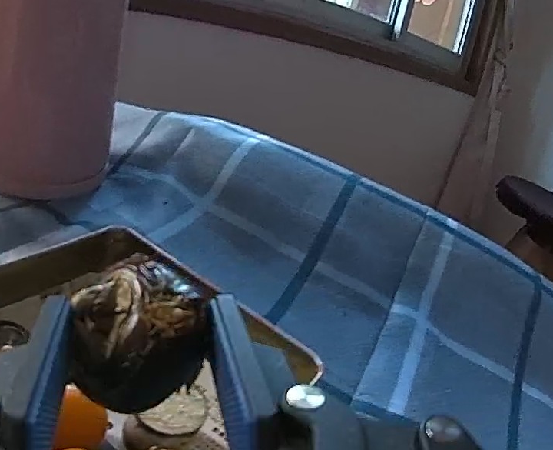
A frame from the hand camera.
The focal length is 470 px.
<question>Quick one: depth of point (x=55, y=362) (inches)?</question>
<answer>3.4in.</answer>
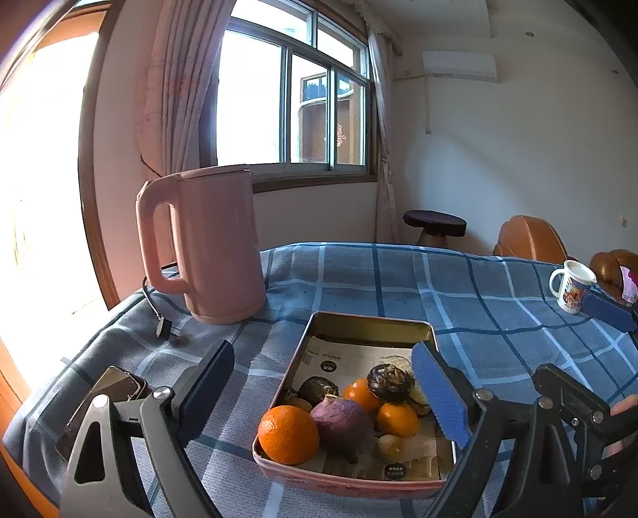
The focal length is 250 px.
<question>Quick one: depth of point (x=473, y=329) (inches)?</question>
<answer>12.7in.</answer>
